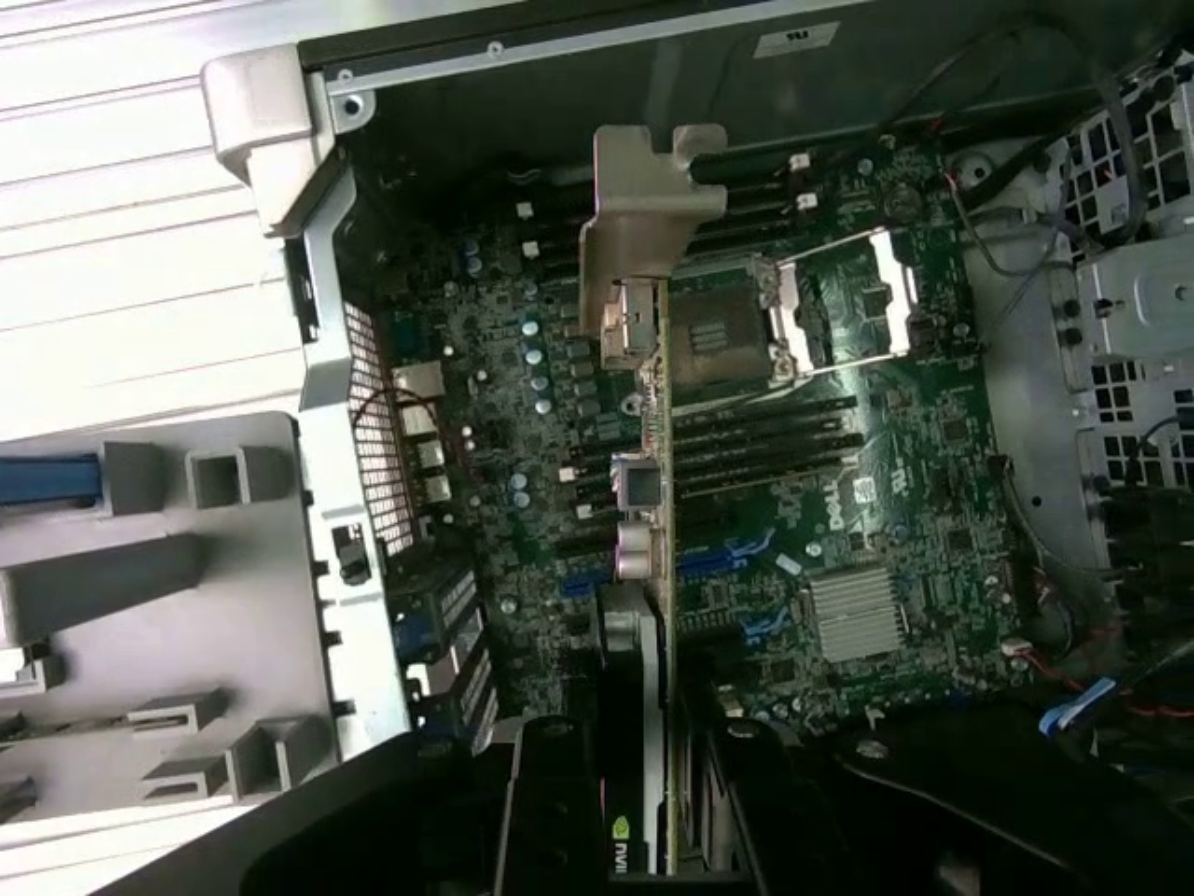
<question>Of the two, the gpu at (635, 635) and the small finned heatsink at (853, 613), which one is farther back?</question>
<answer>small finned heatsink</answer>
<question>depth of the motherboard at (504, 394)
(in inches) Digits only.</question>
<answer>15.2</answer>
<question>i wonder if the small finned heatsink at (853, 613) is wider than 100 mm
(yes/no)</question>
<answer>no</answer>
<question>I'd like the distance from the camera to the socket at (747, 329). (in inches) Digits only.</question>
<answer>15.2</answer>
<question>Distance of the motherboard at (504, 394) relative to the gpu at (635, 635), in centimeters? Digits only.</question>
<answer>25.7</answer>
